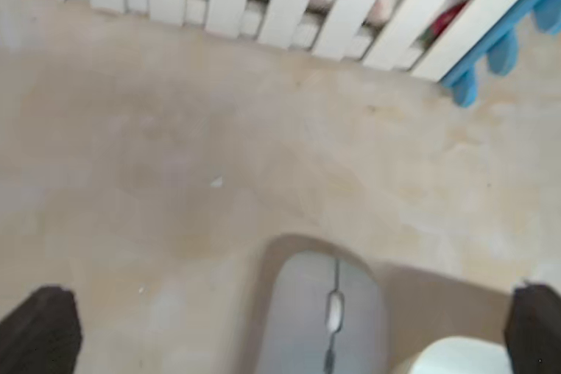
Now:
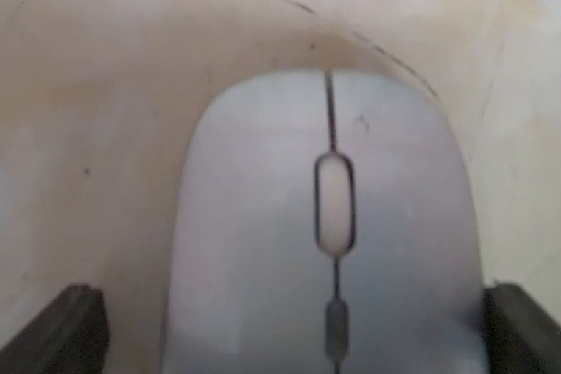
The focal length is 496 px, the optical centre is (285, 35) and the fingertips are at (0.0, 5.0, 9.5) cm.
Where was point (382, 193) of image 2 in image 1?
[346, 306]
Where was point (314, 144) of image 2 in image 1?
[328, 286]
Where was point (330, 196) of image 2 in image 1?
[333, 308]
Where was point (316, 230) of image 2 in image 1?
[320, 317]
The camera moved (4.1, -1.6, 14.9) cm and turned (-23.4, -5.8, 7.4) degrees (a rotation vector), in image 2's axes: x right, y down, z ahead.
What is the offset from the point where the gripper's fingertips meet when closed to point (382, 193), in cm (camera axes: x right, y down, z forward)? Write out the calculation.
Match in image 1: (346, 306)
Lens distortion: small, but non-square pixels can throw off triangulation
Depth ≈ 8.7 cm
Right of the camera ≈ 1.7 cm
Down from the camera ≈ 2.6 cm
Offset = (right, down, depth) - fingertips = (1.7, 2.6, 8.7) - (0.0, 5.0, 9.5) = (1.7, -2.4, -0.8) cm
If I closed now, would that point be between the fingertips? no
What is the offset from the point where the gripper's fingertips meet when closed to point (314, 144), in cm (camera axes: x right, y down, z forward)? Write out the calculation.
Match in image 1: (328, 286)
Lens distortion: small, but non-square pixels can throw off triangulation
Depth ≈ 8.8 cm
Right of the camera = (x - centre x) × depth / focal length = (314 - 285) × 8.8 / 496 = 0.5 cm
Down from the camera = (y - centre y) × depth / focal length = (144 - 35) × 8.8 / 496 = 1.9 cm
Offset = (right, down, depth) - fingertips = (0.5, 1.9, 8.8) - (0.0, 5.0, 9.5) = (0.5, -3.1, -0.7) cm
If I closed now, would that point be between the fingertips? no
